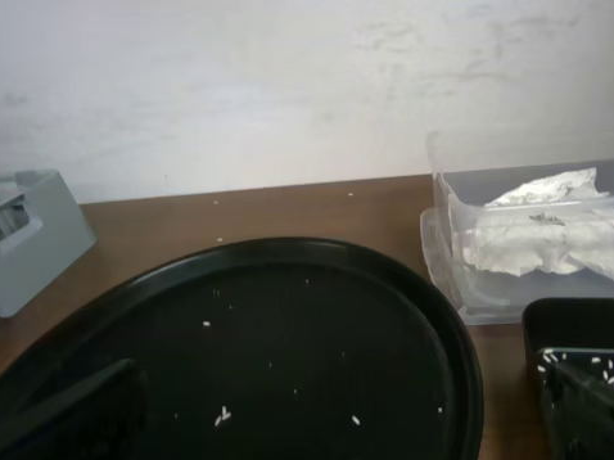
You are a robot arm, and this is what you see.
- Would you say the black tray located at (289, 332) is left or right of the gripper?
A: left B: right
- A
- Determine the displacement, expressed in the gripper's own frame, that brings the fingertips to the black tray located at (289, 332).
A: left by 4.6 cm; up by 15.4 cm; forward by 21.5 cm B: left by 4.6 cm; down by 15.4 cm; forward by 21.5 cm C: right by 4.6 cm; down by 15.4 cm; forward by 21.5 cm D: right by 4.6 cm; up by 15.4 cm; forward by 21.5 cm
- B
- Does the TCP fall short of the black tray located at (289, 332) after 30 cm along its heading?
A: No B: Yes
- A
